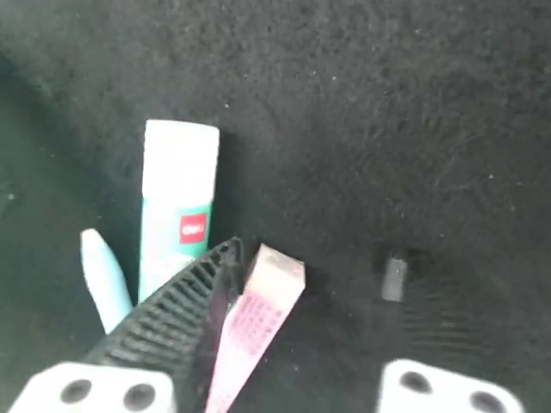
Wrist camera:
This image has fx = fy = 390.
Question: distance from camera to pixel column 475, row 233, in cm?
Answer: 11.8

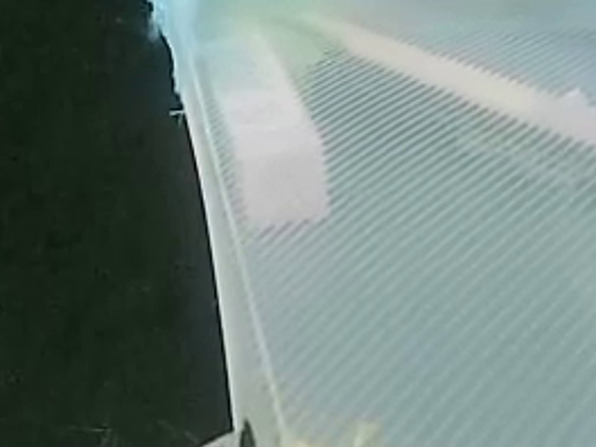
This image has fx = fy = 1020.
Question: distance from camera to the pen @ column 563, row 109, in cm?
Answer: 27.1

